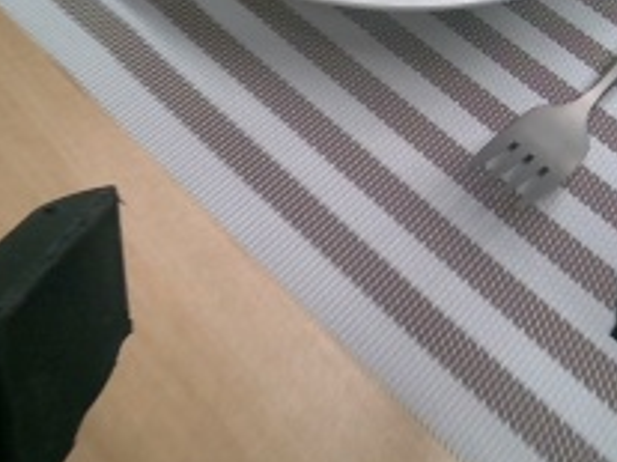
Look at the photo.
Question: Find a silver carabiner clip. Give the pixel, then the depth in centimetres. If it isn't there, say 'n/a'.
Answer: n/a

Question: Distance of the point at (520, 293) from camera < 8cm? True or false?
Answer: false

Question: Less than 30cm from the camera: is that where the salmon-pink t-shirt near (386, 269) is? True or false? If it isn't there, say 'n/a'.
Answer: n/a

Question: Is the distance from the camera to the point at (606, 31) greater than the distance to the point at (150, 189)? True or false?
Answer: true

